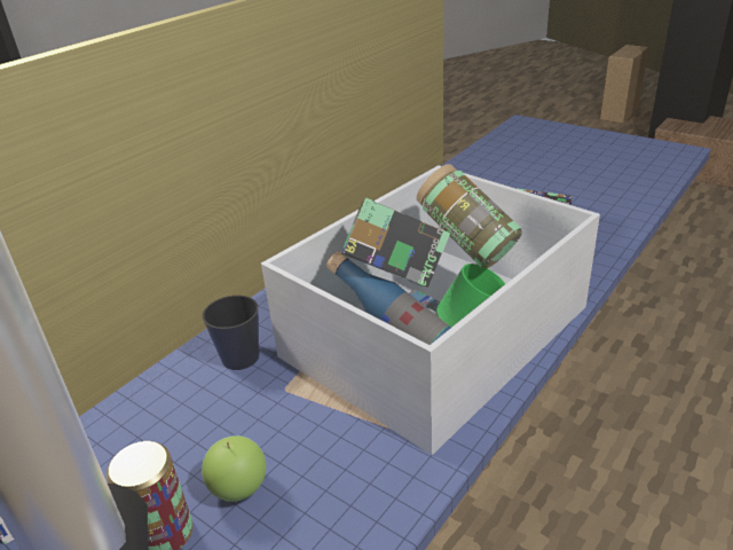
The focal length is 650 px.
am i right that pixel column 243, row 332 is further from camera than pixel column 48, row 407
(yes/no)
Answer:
Yes
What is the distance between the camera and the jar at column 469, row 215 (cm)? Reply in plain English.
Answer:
93.5 cm.
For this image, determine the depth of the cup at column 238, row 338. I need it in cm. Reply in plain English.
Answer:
The cup at column 238, row 338 sits about 93.7 cm away.
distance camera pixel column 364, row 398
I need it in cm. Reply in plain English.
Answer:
Approximately 87.3 cm.
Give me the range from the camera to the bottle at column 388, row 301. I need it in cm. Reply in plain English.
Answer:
The bottle at column 388, row 301 sits about 87.4 cm away.
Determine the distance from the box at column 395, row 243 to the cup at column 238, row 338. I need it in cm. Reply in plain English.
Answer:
Around 26.7 cm.
